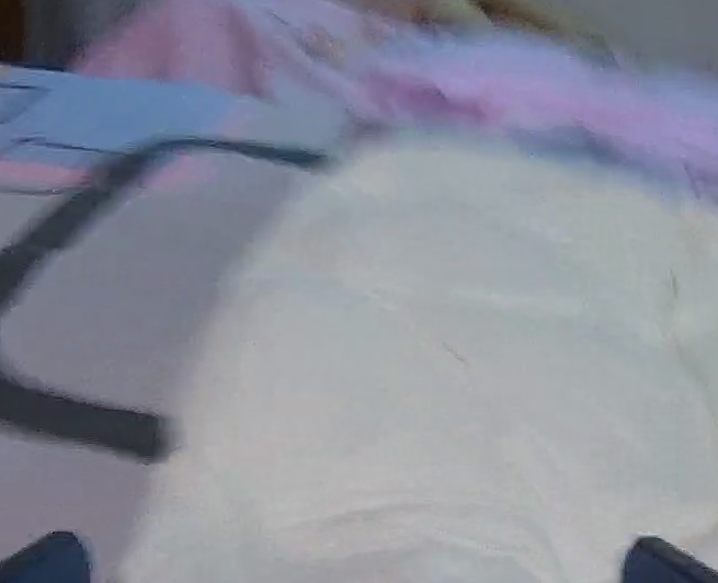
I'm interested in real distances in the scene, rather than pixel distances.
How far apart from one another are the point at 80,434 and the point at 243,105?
306mm

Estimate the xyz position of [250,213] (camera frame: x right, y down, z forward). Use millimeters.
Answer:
(-53, -38, 397)

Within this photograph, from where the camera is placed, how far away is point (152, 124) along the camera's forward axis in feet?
1.550

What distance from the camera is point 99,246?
0.352 metres

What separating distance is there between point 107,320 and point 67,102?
239mm

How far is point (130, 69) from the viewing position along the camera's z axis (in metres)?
0.970

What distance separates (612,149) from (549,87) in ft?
0.315

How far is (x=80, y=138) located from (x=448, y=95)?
30.1 centimetres

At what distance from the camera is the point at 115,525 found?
0.227m

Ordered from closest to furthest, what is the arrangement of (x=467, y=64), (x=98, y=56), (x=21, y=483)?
1. (x=21, y=483)
2. (x=467, y=64)
3. (x=98, y=56)

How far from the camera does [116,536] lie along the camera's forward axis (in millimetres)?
224

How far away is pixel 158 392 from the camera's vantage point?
0.279m

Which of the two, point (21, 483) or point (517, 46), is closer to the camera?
point (21, 483)

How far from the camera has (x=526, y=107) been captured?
64.5cm

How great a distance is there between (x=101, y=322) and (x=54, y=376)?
0.036 m

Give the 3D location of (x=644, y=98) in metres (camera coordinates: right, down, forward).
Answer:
(0.259, -0.180, 0.706)

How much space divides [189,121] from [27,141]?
99 millimetres

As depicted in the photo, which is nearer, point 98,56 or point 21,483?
point 21,483

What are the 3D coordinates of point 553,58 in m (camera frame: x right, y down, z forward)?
(0.185, -0.226, 0.751)

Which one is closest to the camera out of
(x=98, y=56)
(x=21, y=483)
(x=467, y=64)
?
(x=21, y=483)

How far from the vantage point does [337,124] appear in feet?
1.668

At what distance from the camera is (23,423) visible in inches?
10.06
